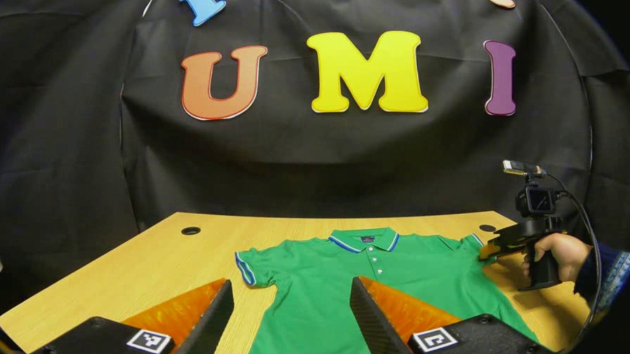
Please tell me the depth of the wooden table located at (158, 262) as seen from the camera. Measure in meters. approximately 0.336 m
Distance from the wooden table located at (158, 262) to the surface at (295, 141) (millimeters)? approximately 483 mm
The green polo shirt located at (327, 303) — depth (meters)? approximately 0.271 m
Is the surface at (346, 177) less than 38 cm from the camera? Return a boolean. false
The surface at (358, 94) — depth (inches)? approximately 22.9 in
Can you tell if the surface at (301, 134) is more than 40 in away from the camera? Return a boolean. false
